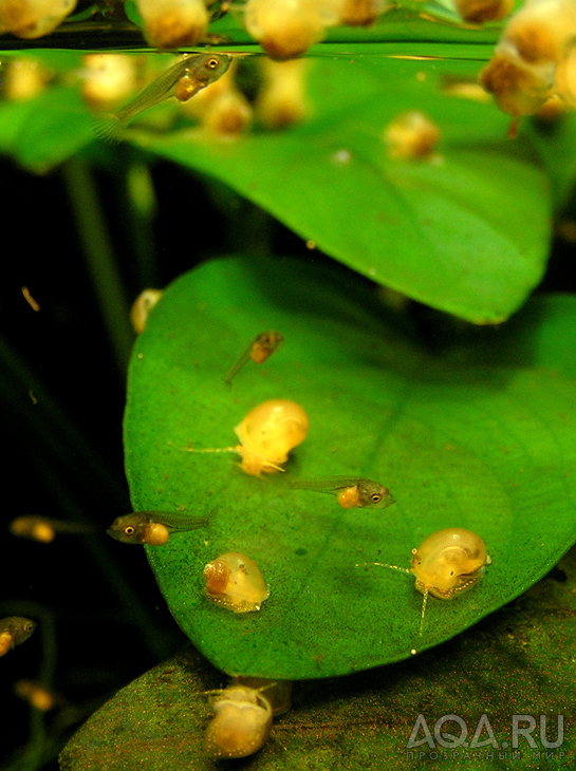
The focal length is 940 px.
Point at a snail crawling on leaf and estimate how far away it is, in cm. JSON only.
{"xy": [266, 436], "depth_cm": 5.6}
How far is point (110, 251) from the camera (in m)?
0.09
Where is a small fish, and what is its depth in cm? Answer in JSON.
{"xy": [165, 90], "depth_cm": 6.5}
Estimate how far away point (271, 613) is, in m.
0.05
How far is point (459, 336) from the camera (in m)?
0.07
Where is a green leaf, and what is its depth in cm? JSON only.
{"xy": [396, 202], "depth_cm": 6.4}
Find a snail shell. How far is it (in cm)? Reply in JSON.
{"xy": [449, 562], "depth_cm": 5.2}
